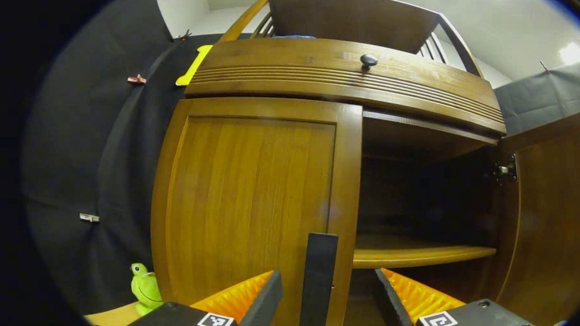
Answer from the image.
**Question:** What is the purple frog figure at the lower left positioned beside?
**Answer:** The frog figure is green rather than purple, and it is positioned beside the wooden cabinet.

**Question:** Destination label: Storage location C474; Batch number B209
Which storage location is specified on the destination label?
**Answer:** Storage location C474

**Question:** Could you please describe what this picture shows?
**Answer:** The picture shows a wooden cabinet with a drawer, one closed door and one open door revealing a shelf, with a green frog figure at the lower left, dark fabric behind it, and orange-padded gripper fingers in the foreground.

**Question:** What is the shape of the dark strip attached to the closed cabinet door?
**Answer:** The dark strip is a long, narrow rectangle.

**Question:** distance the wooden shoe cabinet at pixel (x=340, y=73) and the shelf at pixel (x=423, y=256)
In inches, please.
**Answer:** 12.9in

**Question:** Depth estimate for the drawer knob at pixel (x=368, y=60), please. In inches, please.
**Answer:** 10.1in

